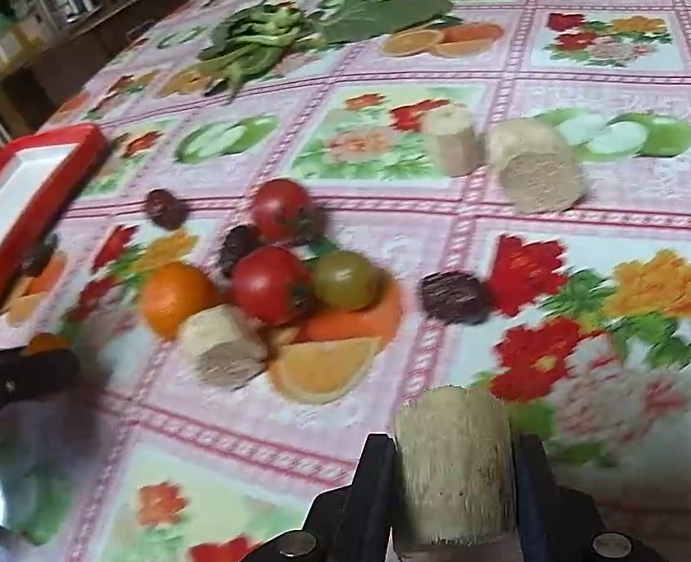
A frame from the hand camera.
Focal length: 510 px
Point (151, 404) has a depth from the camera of 205 mm.
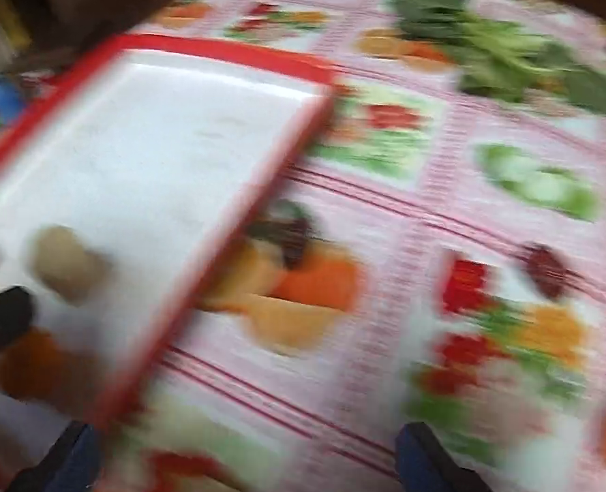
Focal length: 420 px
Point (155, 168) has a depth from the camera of 244 mm.
